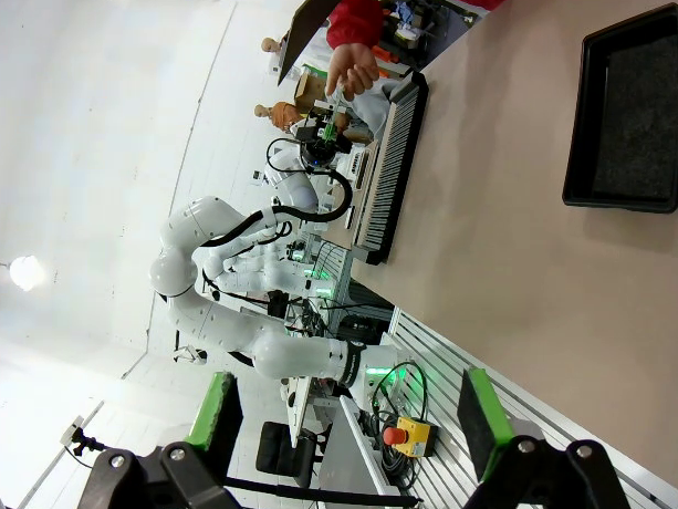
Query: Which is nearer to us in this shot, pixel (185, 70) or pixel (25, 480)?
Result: Pixel (25, 480).
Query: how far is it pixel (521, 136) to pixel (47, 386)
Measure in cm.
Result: 460 cm.
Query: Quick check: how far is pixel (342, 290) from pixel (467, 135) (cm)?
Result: 159 cm.
